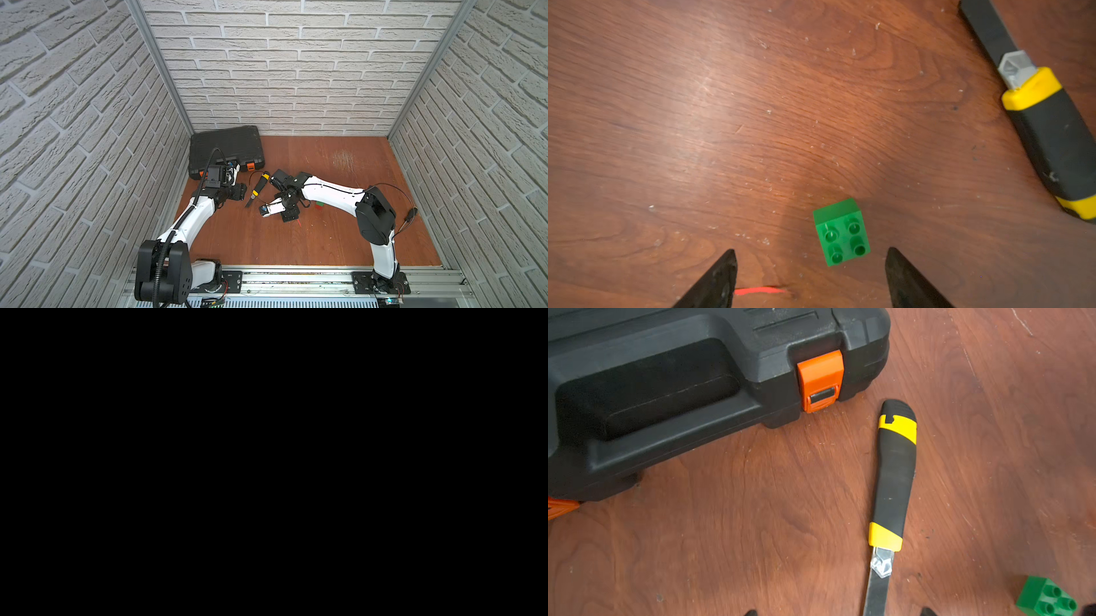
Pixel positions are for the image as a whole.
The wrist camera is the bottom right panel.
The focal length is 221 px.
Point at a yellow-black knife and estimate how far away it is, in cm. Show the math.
Pixel: (895, 479)
Edge pixels: (870, 522), (904, 524)
Size in pixels = sqrt((904 - 870)^2 + (524 - 522)^2) = 34 px
Physical size: about 3.1 cm
Depth = focal length * physical size / size in pixels = 221 * 3.1 / 34 = 20.2 cm
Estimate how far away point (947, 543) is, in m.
0.215
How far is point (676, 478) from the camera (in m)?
0.201
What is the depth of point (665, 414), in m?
0.180
